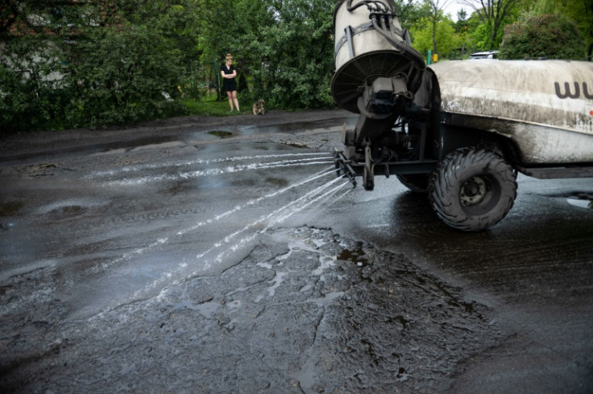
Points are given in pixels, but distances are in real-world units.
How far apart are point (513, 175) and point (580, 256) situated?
1.10 metres

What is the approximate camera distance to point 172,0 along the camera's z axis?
1429 centimetres

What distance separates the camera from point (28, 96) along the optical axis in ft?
39.5

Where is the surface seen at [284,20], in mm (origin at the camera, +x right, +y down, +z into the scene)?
(-426, -6028, 14430)

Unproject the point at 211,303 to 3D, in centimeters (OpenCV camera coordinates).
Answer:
(-78, 98, 389)

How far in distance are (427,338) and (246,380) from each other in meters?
1.44

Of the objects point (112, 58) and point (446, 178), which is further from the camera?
point (112, 58)

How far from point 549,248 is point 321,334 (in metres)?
2.92

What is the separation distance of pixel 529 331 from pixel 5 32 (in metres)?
14.6

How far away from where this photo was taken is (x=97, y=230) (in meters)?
5.67

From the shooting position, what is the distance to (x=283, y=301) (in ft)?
12.7

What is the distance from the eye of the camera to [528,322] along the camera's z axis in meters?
3.47

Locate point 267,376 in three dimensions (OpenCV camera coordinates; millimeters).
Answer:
(-209, 1277, 3002)

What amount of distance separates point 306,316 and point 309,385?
30.9 inches

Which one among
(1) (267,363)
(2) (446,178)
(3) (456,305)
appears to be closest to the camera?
(1) (267,363)

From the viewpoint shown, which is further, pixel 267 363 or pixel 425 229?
pixel 425 229

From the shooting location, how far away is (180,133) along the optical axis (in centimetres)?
1219

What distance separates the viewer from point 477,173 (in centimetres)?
486

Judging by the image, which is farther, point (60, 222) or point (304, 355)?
point (60, 222)

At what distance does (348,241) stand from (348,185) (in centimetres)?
219

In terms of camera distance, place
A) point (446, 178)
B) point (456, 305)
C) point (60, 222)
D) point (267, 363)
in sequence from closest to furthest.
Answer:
point (267, 363) < point (456, 305) < point (446, 178) < point (60, 222)

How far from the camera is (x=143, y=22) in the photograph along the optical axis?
44.2 feet

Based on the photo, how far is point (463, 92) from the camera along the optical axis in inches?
187
